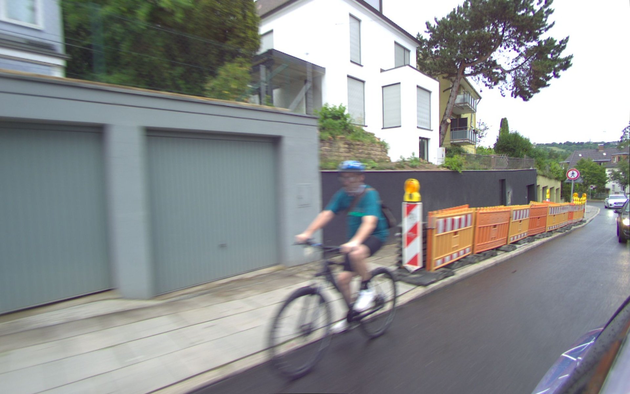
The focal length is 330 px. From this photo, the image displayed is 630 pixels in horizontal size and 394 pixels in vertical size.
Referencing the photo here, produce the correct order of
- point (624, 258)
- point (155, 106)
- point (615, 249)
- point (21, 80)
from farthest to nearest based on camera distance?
1. point (615, 249)
2. point (624, 258)
3. point (155, 106)
4. point (21, 80)

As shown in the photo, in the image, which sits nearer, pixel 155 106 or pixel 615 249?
pixel 155 106

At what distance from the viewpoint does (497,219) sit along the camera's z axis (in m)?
7.80

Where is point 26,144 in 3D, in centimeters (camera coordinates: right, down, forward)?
(-345, -57, 395)

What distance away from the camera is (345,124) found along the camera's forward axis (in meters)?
12.5

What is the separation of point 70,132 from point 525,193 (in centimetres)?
1990

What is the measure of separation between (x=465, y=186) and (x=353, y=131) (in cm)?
451

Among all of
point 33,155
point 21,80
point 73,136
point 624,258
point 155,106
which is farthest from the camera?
point 624,258

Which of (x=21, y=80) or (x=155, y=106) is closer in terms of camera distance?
(x=21, y=80)

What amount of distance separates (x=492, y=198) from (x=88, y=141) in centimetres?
1389

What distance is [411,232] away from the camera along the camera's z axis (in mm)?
5376

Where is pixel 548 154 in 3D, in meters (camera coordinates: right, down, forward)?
(18.24, -2.89, 25.04)

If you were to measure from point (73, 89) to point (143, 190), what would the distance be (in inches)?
59.4

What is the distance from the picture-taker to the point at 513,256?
7876mm

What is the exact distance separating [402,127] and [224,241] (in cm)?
1471

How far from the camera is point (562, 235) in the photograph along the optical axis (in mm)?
12066

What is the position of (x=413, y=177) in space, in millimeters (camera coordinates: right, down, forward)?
(2960, -432, 9343)

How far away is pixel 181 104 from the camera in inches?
194

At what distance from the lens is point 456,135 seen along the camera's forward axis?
26462mm

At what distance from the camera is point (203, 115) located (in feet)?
16.8

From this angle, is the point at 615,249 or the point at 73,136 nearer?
the point at 73,136

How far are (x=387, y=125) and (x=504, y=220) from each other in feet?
37.7

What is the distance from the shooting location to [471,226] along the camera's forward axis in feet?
22.7
